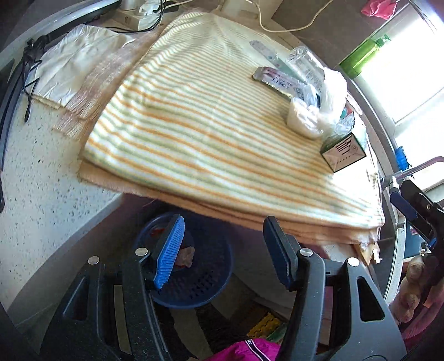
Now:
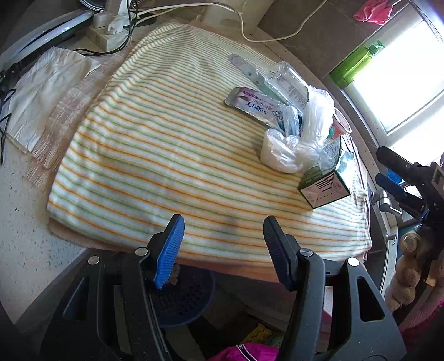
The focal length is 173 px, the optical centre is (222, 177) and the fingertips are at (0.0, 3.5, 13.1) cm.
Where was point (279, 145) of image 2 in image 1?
[304, 111]
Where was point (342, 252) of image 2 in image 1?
[360, 220]
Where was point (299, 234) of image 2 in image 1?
[324, 192]
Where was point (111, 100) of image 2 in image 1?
[154, 64]
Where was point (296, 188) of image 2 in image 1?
[318, 152]
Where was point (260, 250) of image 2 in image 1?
[292, 203]
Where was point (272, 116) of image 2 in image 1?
[293, 91]
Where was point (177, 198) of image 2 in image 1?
[219, 146]
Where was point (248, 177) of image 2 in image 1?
[279, 136]
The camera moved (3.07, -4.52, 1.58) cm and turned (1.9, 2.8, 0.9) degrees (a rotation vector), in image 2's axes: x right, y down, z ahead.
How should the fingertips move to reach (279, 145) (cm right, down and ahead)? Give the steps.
Same point in image 1: (304, 111)
Lens distortion: too large to triangulate
Estimated depth ≈ 19.2 cm
Right of the camera ≈ 6.7 cm
Down from the camera ≈ -3.7 cm
Offset = (right, down, depth) - fingertips = (6.7, -3.7, 19.2) - (0.0, 3.5, 13.1) = (6.7, -7.2, 6.1) cm
Between the fingers? no
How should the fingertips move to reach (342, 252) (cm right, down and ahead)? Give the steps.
Same point in image 1: (360, 220)
Lens distortion: too large to triangulate
Estimated depth ≈ 20.9 cm
Right of the camera ≈ 19.4 cm
Down from the camera ≈ 12.3 cm
Offset = (right, down, depth) - fingertips = (19.4, 12.3, 20.9) - (0.0, 3.5, 13.1) = (19.4, 8.8, 7.8) cm
Between the fingers? no
